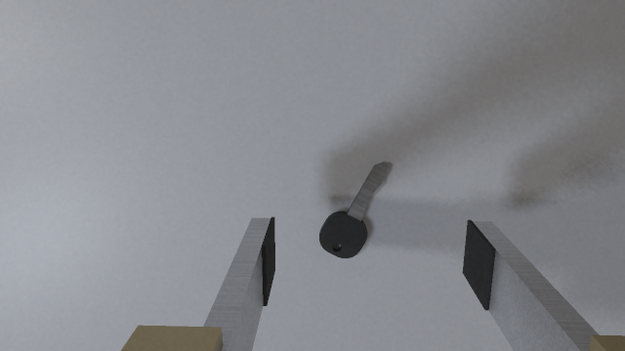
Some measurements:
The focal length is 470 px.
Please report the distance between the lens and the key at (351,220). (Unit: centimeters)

About 19.4 centimeters.

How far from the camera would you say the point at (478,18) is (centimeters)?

The depth is 17.5 centimeters.

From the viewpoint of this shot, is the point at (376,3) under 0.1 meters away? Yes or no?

No

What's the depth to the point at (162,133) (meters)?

Depth: 0.190 meters.

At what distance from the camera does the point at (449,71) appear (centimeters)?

Maybe 18.1 centimeters.

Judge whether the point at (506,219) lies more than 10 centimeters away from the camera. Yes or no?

Yes

